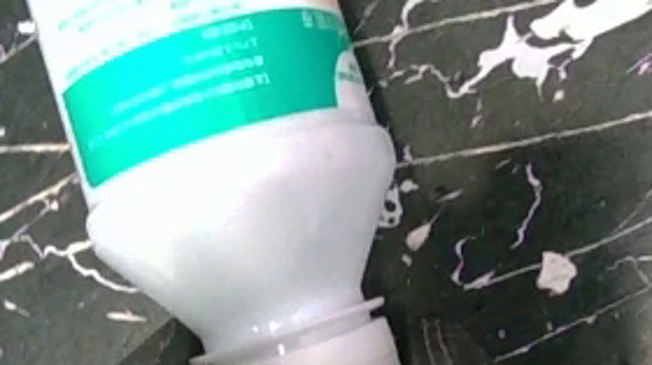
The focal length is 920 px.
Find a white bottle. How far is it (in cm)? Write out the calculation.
Location: (229, 142)
Edges: (74, 150), (352, 58)
Apparent size = √((352 - 74)² + (150 - 58)²) = 293 px
True size ≈ 4.0 cm
Depth = focal length × true size / apparent size = 920 × 4.0 / 293 = 12.6 cm
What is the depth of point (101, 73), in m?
0.12
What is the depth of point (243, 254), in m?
0.12
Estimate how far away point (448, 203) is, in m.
0.15
